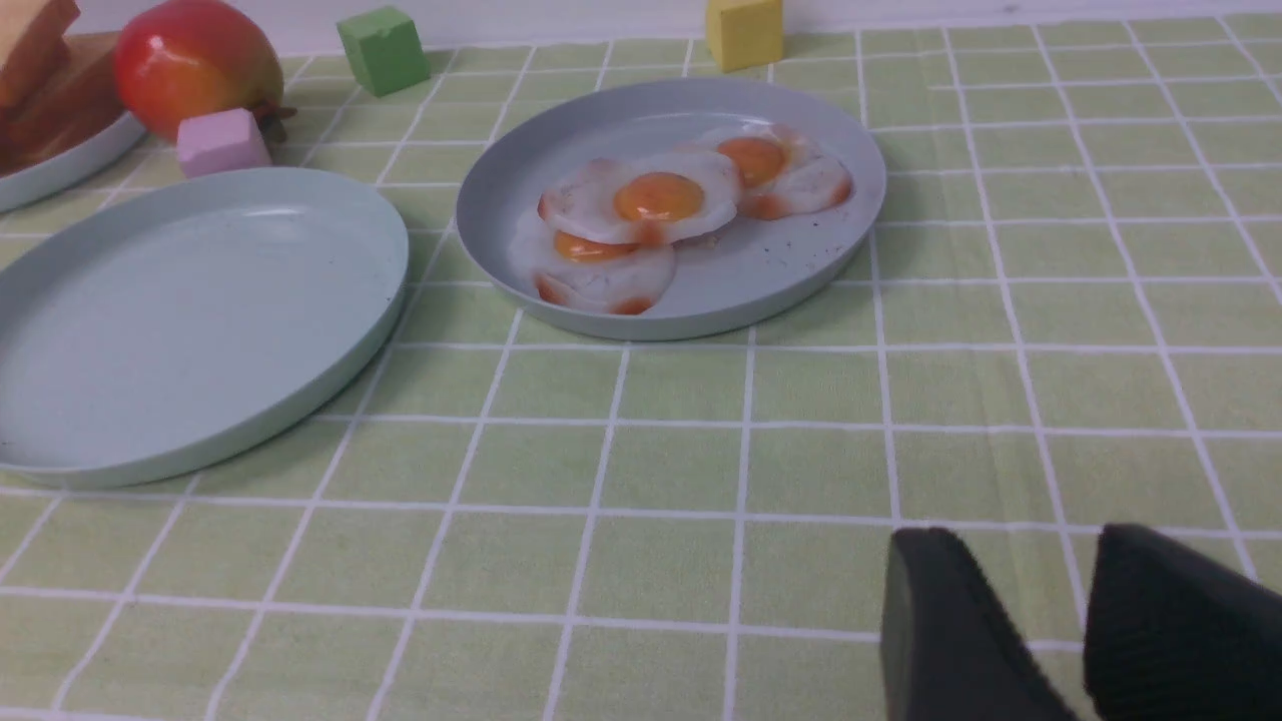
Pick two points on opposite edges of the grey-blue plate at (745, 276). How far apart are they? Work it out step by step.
Actual size ≈ 18.3 cm
Edge pixels: (462, 244), (885, 174)
Size in the image = √((885 - 462)² + (244 - 174)²) = 429 px
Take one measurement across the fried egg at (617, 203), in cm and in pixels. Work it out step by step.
Actual size ≈ 8.7 cm
Edge pixels: (538, 212), (742, 189)
Size in the image = √((742 - 538)² + (212 - 189)²) = 205 px
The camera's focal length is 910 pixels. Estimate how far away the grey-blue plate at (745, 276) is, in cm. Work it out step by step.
Distance = focal length · actual size / size in the image = 910 · 18.3 / 429 = 38.8 cm
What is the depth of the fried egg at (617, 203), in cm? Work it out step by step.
Distance = focal length · actual size / size in the image = 910 · 8.7 / 205 = 38.6 cm
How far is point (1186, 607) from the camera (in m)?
0.097
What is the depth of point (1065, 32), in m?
0.501
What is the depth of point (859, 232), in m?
0.381
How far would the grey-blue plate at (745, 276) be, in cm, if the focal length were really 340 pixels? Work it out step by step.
Distance = focal length · actual size / size in the image = 340 · 18.3 / 429 = 14.5 cm
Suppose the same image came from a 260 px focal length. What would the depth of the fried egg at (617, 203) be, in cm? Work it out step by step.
Distance = focal length · actual size / size in the image = 260 · 8.7 / 205 = 11.0 cm
